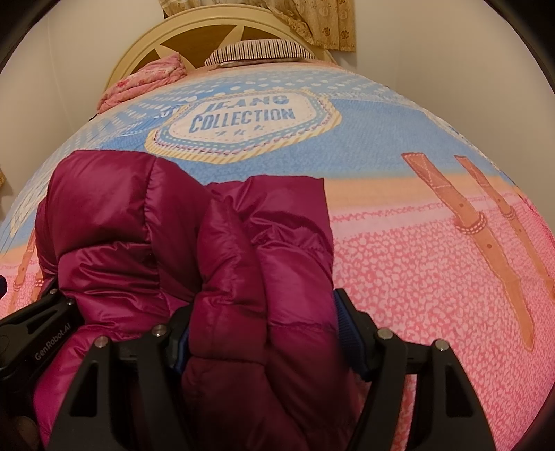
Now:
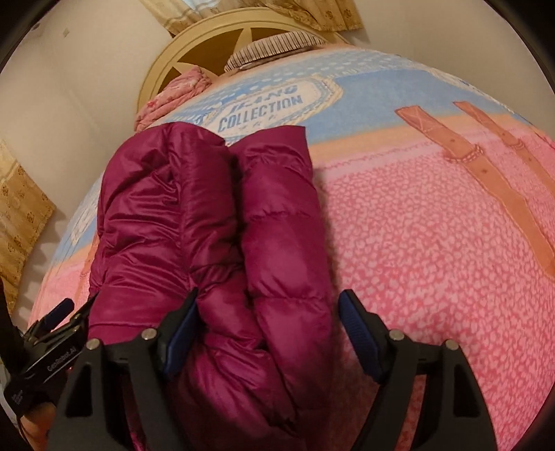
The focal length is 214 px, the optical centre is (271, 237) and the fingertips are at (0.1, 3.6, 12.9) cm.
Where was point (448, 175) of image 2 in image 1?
[461, 249]
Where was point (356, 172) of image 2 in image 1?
[373, 232]
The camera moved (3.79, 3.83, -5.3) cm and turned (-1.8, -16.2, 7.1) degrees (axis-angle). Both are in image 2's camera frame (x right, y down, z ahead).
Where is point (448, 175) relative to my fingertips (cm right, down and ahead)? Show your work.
In image 1: (461, 249)
Lens distortion: too large to triangulate
Estimated depth ≈ 13.2 cm
Right of the camera ≈ 15.4 cm
Down from the camera ≈ -5.5 cm
Offset = (right, down, depth) − fingertips = (15.4, -5.5, 13.2) − (0.1, 3.6, 12.9) = (15.3, -9.1, 0.3) cm
Between the fingers? no
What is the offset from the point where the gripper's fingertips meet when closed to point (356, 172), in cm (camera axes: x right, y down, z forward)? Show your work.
In image 1: (373, 232)
Lens distortion: small
Without the rotation = (373, 232) rotated by (1.8, 16.2, -7.1) degrees = (459, 204)
Parallax in x = 459 − 356 = 103 px
Pixels from centre = 459 − 271 = 188 px
Depth = (focal length × move right − pixels from centre × move ahead) / parallax = (214 × 3.79 − 188 × (-5.3)) / 103 = (811.06 − (-996.4)) / 103 = 1807.46 / 103 = 17.5 cm
Right of the camera ≈ 7.7 cm
Down from the camera ≈ -6.0 cm
Offset = (right, down, depth) − fingertips = (7.7, -6.0, 17.5) − (0.1, 3.6, 12.9) = (7.6, -9.6, 4.6) cm
Between the fingers? no
